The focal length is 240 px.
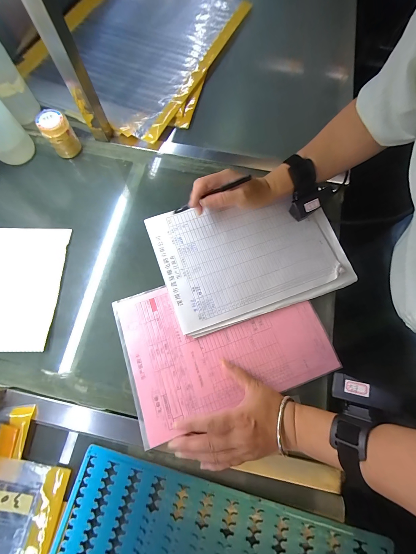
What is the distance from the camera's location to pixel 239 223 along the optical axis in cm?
43.1

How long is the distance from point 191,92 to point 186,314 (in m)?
0.50

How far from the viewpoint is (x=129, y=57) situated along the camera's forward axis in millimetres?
564

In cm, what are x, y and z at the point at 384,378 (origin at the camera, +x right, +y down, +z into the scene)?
(40.6, 23.4, 55.0)

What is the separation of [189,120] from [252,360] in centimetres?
49.9

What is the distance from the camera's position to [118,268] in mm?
409

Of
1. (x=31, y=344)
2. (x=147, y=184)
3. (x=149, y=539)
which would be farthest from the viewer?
(x=147, y=184)

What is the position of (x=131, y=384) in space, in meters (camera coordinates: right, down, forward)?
(-0.112, 0.159, 0.354)

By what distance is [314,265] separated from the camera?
40.6 cm

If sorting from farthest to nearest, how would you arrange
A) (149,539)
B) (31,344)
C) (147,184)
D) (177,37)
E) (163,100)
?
(177,37) → (163,100) → (147,184) → (31,344) → (149,539)

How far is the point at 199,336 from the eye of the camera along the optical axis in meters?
0.37

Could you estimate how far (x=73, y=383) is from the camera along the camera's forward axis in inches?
14.17

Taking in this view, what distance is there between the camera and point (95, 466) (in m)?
0.32

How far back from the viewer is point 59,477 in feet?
1.03

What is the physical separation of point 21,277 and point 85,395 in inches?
9.04

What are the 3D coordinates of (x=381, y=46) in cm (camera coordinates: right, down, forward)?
(77.5, -103.2, 107.4)

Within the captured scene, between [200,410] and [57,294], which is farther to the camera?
[57,294]

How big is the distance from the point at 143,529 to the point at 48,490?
132mm

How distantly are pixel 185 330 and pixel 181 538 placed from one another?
253 millimetres

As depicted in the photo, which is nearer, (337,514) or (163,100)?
(337,514)

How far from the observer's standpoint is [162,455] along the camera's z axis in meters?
0.33

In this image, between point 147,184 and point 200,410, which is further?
point 147,184

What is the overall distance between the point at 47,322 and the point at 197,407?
0.27m
